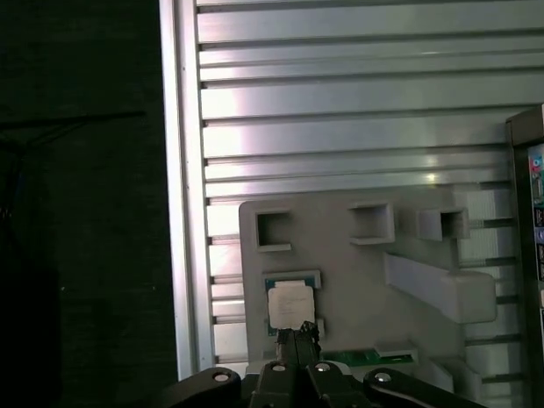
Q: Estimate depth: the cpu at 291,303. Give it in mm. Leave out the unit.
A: 328
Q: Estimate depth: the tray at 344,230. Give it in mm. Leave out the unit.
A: 348
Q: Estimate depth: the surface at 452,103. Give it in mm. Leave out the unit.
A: 359
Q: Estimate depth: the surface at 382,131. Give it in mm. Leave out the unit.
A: 357
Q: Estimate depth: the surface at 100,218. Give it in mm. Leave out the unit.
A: 1182
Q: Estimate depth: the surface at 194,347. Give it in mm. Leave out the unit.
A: 350
